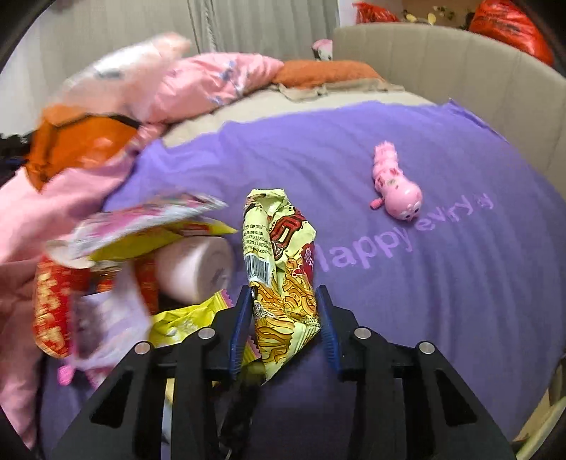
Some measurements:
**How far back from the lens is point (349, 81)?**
Depth: 56.1 centimeters.

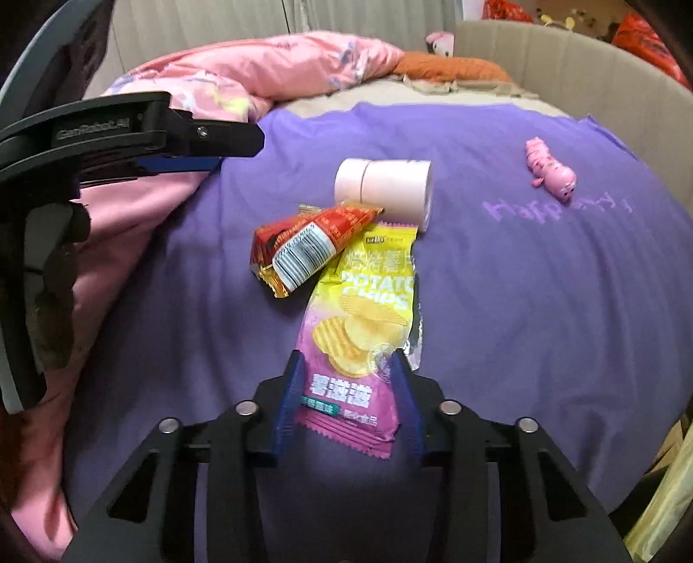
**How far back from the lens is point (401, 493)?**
Depth: 8.8 centimeters.

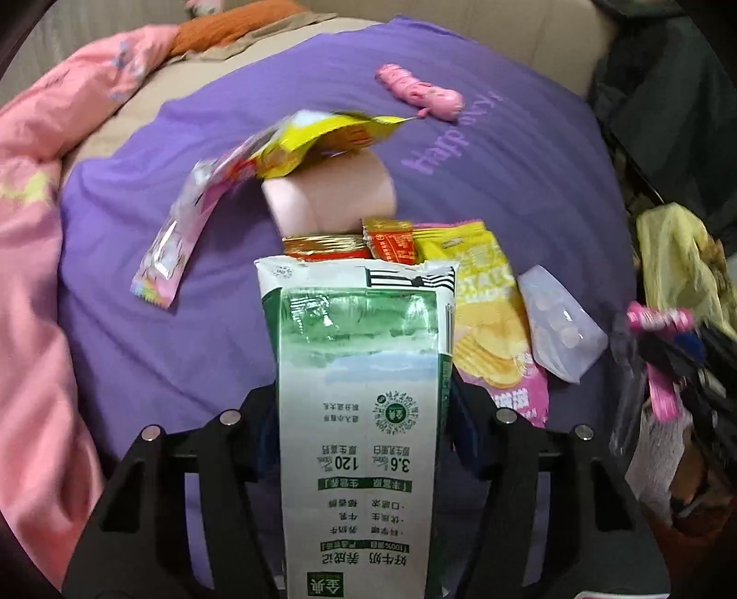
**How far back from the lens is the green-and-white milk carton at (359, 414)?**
Depth: 7.8 centimeters.

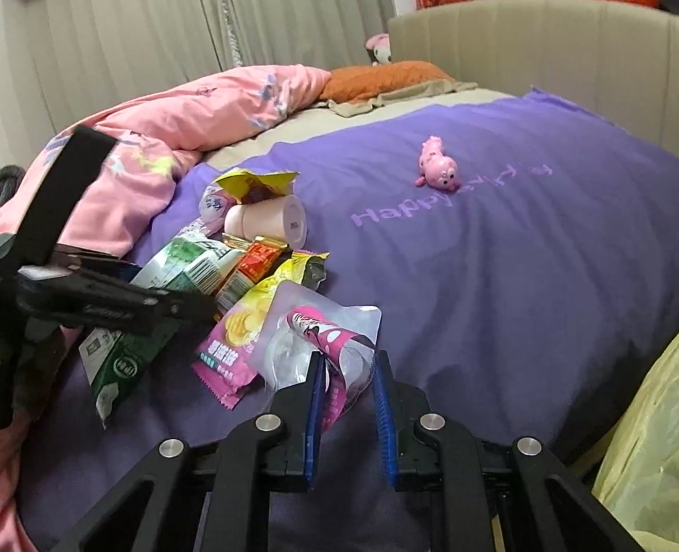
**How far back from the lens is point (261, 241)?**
Depth: 26.7 centimeters.

